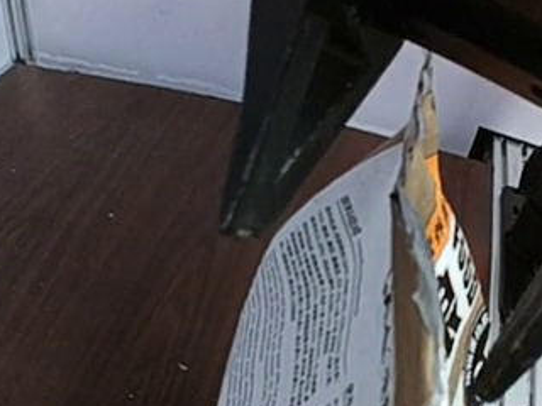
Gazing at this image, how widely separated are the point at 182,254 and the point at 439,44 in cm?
42.0

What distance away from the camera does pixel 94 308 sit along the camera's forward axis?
1.581ft

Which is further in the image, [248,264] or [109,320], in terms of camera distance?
[248,264]

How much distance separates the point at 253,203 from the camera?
0.13m

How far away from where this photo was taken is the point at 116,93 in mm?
748

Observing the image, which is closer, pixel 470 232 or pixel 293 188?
pixel 293 188

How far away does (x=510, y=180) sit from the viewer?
2.177 ft

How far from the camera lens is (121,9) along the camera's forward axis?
772 mm

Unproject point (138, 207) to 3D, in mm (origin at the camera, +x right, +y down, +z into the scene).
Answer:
(-137, 3, 582)

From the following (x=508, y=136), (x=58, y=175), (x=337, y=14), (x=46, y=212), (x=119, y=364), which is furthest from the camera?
(x=508, y=136)

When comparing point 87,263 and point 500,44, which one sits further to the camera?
point 87,263

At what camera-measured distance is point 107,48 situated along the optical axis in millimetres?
818

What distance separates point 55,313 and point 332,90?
406 mm

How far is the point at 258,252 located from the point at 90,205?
187mm

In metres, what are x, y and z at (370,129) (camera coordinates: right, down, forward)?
(0.131, -0.100, 0.752)

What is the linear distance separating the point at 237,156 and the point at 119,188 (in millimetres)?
501

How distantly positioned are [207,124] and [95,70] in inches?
9.93

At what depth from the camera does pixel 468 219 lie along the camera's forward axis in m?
0.61

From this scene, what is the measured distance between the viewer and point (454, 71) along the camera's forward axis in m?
0.69

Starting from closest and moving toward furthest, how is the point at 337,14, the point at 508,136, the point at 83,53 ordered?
the point at 337,14 → the point at 508,136 → the point at 83,53

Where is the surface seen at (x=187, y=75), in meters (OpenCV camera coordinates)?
(-0.122, -0.186, 0.812)

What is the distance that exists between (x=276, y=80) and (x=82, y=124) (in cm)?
62.1

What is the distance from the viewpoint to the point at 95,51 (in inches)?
32.53
